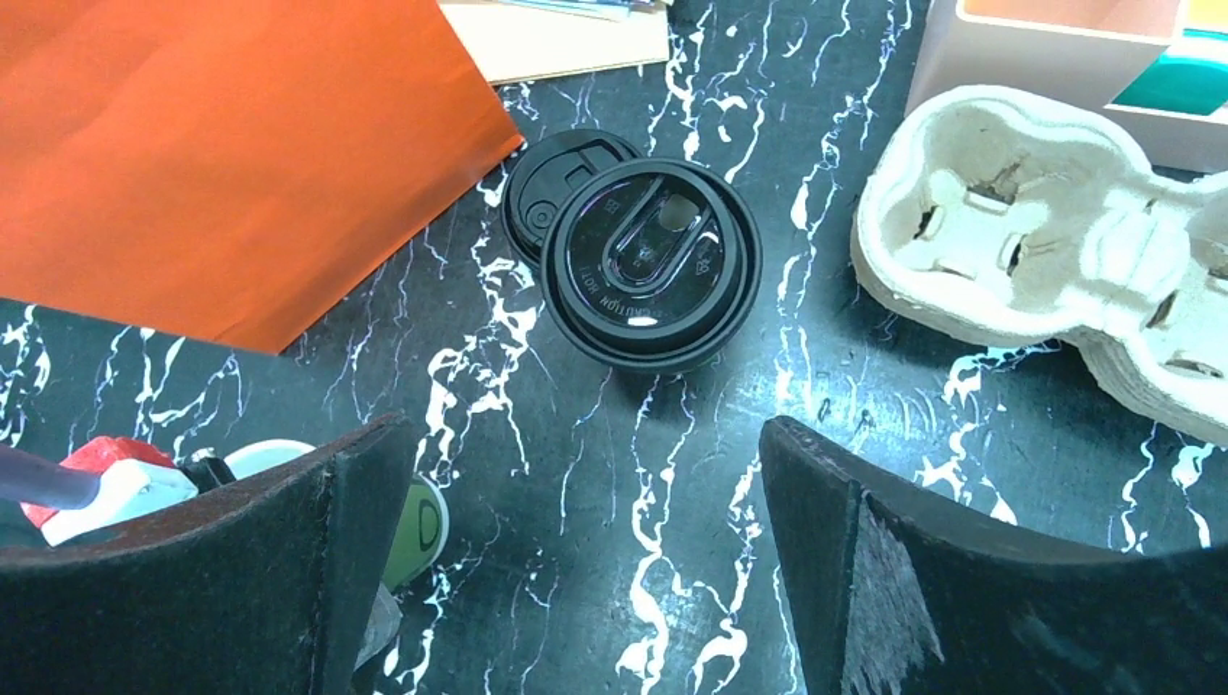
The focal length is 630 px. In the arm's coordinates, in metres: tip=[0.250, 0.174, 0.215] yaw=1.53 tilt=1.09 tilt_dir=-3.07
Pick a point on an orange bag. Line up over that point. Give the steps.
Orange bag: at (245, 136)
Spot straight below the gripper: (675, 459)
Offset right in the image ≈ -0.159 m
Offset up in the image ≈ 0.129 m
Image right, in the arm's axes = (cos(yaw), sin(yaw)) = (cos(1.53), sin(1.53)) = (0.041, 0.999)
Image up, in the arm's axes = (-sin(yaw), cos(yaw)) = (-0.999, 0.041)
Move = offset right · image right + offset up · image up = -0.159 · (0.041, 0.999) + 0.129 · (-0.999, 0.041) = (-0.135, -0.154) m
New position = tip + move = (0.250, 0.174) + (-0.135, -0.154) = (0.115, 0.020) m
Length of the move = √((-0.135)² + (-0.154)²) = 0.205 m
Lined up before the move (within 0.02 m)? 0.205 ≥ 0.02, so no
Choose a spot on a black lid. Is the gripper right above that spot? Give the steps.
Black lid: at (574, 155)
Spot straight below the gripper: (675, 459)
Offset right in the image ≈ -0.047 m
Offset up in the image ≈ 0.163 m
Image right, in the arm's axes = (cos(yaw), sin(yaw)) = (cos(1.53), sin(1.53)) = (0.041, 0.999)
Image up, in the arm's axes = (-sin(yaw), cos(yaw)) = (-0.999, 0.041)
Move = offset right · image right + offset up · image up = -0.047 · (0.041, 0.999) + 0.163 · (-0.999, 0.041) = (-0.165, -0.040) m
New position = tip + move = (0.250, 0.174) + (-0.165, -0.040) = (0.085, 0.134) m
Length of the move = √((-0.165)² + (-0.040)²) = 0.170 m
Lined up (within 0.02 m)? 0.170 ≥ 0.02, so no
